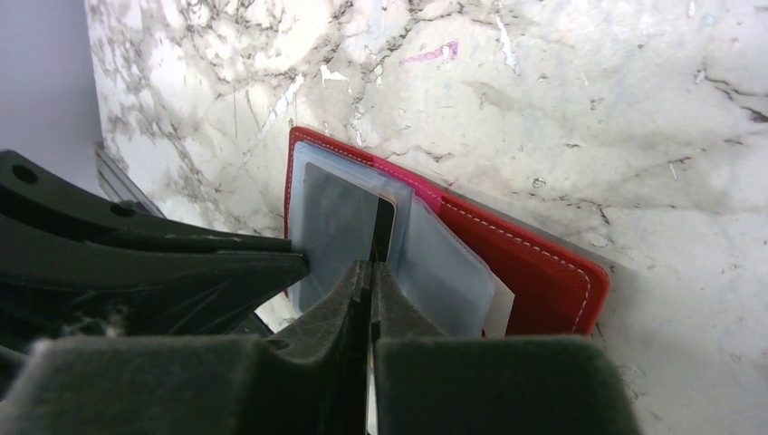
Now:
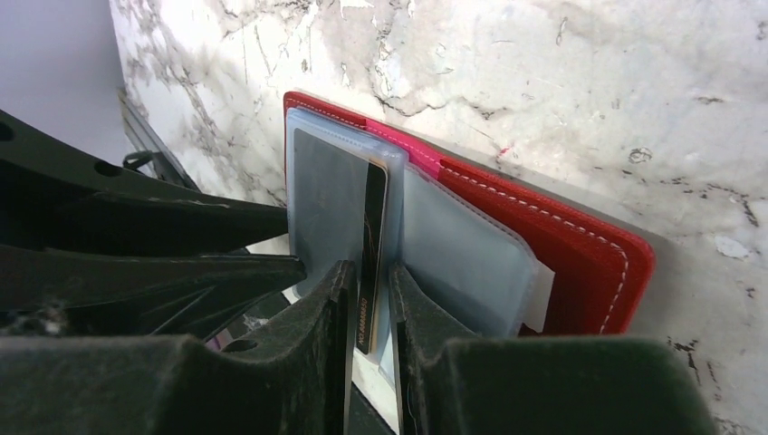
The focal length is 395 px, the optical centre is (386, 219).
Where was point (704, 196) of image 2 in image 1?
[578, 207]
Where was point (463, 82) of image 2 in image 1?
[418, 136]
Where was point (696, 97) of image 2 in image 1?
[565, 144]
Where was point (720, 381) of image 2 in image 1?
[605, 335]
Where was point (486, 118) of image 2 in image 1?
[437, 161]
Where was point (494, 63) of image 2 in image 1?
[439, 122]
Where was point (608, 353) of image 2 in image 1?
on the gripper
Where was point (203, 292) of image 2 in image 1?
moved
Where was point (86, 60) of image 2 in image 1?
[65, 117]
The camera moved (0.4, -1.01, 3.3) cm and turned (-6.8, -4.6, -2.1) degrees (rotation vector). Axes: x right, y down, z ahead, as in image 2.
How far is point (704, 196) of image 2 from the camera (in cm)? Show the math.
Match in image 1: (578, 207)
Lens distortion: small
Without the rotation = (578, 207) rotated by (6.8, 4.6, 2.1) degrees = (622, 166)
Disparity in x = 622 - 704 = -82 px
Pixels from centre = 622 - 386 = 236 px
Depth = (focal length × move right - pixels from centre × move ahead) / disparity = (395 × 0.4 - 236 × 3.3) / (-82) = (158 - 778.8) / (-82) = -620.8 / (-82) = 7.6 cm
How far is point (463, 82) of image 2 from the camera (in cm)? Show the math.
Match in image 1: (418, 136)
Lens distortion: small
Without the rotation = (418, 136) rotated by (6.8, 4.6, 2.1) degrees = (456, 86)
Disparity in x = 456 - 463 = -7 px, too small to triangulate
Depth ≈ 11.0 cm
